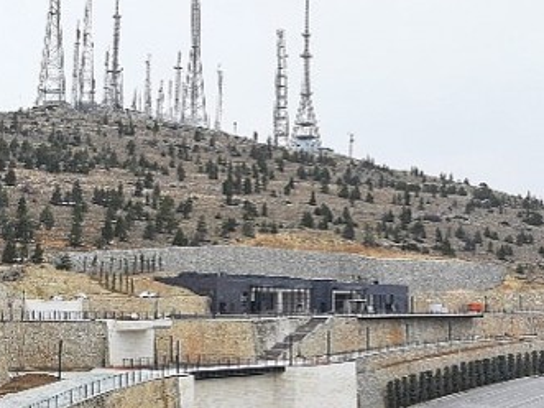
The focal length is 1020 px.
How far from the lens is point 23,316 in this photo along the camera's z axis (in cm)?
4835

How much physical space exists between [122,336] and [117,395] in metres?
13.1

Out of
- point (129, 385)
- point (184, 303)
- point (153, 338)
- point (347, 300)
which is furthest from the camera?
point (347, 300)

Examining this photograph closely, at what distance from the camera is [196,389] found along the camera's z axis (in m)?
47.1

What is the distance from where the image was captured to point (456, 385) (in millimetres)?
64873

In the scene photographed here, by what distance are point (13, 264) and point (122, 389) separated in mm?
31951

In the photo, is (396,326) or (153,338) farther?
(396,326)

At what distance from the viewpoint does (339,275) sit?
79.3m

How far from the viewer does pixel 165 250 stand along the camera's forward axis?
71064 mm

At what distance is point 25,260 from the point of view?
221 ft

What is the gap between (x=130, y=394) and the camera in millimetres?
37020

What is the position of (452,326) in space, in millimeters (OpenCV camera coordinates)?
(13282, 8997, 74625)

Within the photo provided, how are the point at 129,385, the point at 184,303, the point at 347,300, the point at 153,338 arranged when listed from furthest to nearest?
the point at 347,300 > the point at 184,303 > the point at 153,338 > the point at 129,385

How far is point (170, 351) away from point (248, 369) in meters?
4.88

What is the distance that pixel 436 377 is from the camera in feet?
208

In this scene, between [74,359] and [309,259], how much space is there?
3447cm

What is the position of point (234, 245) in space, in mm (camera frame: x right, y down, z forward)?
(-2837, 3163, 77163)

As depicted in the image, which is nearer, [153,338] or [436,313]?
[153,338]

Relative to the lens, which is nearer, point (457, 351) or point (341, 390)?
point (341, 390)

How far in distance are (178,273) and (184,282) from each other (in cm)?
387

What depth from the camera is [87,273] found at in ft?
223

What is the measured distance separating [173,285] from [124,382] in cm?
2665

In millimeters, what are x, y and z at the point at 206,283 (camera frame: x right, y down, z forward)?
(-4031, 4903, 62975)
